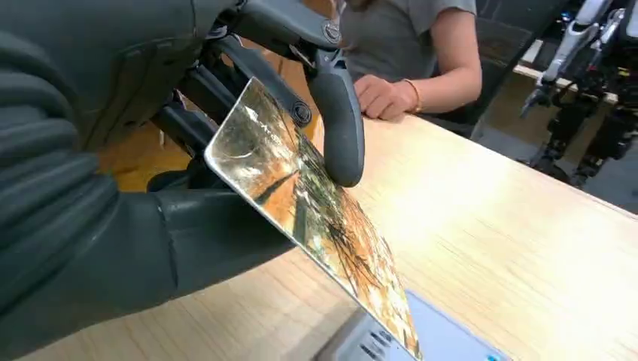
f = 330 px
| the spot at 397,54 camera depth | 27.8 in |
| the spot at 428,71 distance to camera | 28.7 in |
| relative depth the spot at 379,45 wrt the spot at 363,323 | 22.5 in |
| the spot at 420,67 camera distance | 28.3 in |
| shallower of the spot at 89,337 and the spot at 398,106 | the spot at 89,337 |
